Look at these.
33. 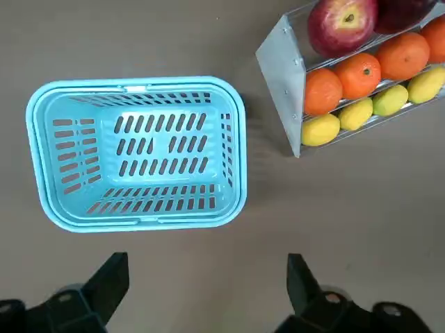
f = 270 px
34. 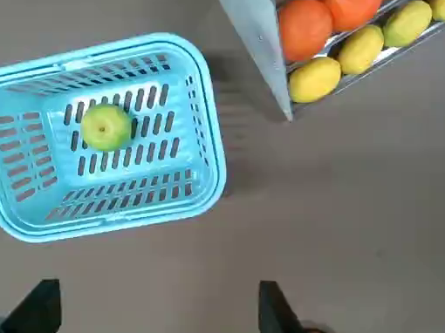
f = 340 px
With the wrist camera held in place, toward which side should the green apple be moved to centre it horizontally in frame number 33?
left
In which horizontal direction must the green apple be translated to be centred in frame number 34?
right
